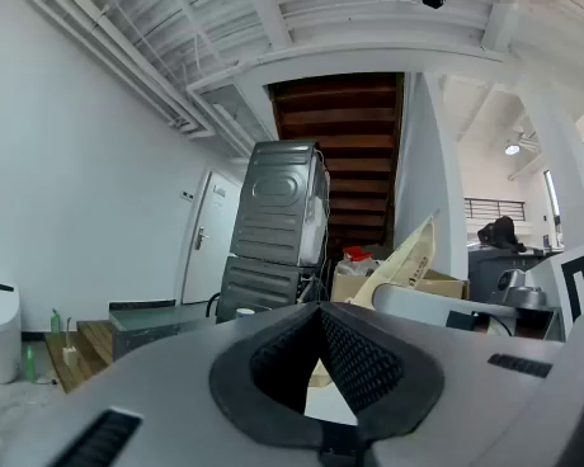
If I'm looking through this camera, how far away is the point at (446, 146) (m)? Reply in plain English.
Looking through the camera, the point at (446, 146) is about 0.849 meters away.
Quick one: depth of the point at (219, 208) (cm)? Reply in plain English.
The range from the camera to the point at (219, 208) is 303.1 centimeters.
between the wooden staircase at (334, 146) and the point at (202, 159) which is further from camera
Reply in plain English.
When the wooden staircase at (334, 146) and the point at (202, 159) are compared by camera distance, the farther is the point at (202, 159).
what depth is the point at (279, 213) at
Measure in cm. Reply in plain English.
The depth of the point at (279, 213) is 118.1 centimeters.
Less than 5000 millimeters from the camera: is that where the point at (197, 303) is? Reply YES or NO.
YES
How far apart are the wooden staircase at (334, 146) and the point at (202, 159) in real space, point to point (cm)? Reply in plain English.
The distance from the wooden staircase at (334, 146) to the point at (202, 159) is 193.0 centimeters.
